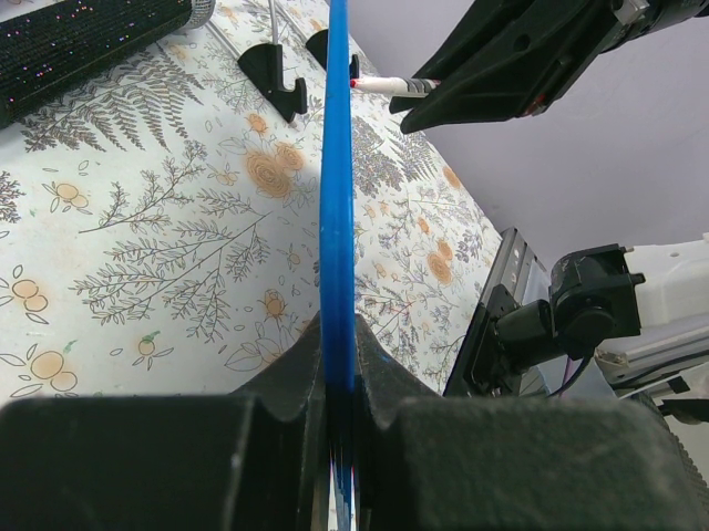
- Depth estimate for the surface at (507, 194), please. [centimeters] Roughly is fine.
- About 69 centimeters
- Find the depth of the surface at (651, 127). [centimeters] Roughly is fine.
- About 58 centimeters
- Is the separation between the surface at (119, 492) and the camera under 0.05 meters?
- Yes
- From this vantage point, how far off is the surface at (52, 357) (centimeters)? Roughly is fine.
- About 19 centimeters
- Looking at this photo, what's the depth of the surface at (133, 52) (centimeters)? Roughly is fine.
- About 29 centimeters
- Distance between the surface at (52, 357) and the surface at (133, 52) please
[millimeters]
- About 211 millimeters
